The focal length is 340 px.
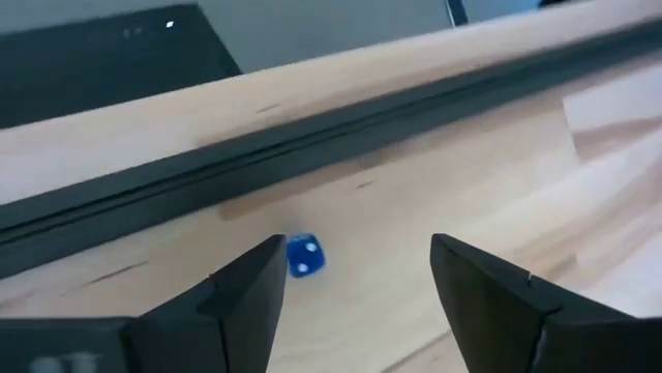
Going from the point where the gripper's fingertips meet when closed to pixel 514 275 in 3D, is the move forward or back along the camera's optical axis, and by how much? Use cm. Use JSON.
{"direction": "back", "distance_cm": 3.4}

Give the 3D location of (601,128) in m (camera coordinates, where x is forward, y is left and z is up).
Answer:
(0.201, -0.163, 0.037)

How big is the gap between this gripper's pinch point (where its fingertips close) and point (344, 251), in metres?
0.033

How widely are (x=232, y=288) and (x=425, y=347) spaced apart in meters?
0.119

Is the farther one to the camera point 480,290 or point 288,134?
point 288,134

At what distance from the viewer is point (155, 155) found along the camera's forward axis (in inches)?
4.28

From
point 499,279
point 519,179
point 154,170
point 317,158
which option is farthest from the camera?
point 519,179

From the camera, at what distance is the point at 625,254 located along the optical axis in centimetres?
20.4

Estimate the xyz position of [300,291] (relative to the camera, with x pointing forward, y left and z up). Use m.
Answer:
(0.135, 0.013, -0.041)

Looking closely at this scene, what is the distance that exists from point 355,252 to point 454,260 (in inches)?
2.31

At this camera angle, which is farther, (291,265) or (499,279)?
(291,265)

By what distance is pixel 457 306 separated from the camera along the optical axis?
0.089m

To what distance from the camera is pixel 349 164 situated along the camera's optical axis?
0.472 feet

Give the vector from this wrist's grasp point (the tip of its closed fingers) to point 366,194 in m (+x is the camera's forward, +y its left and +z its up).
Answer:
(0.036, -0.005, 0.017)

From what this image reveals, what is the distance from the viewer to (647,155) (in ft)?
0.705

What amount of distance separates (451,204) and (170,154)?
124mm

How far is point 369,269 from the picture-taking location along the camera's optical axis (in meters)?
0.145

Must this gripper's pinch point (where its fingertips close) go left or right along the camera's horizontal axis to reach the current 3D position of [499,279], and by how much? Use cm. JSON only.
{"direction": "right", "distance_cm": 2.6}

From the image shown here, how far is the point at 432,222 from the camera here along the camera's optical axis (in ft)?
0.517

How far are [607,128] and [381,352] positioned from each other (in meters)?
0.191

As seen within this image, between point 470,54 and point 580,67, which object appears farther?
point 580,67

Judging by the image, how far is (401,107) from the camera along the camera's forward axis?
13.8cm

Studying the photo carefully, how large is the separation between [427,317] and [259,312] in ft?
0.345

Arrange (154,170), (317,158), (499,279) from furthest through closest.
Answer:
1. (317,158)
2. (154,170)
3. (499,279)

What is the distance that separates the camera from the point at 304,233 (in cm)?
13.6

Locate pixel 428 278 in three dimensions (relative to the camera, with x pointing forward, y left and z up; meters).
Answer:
(0.156, -0.045, -0.041)

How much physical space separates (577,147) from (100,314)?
0.245 metres
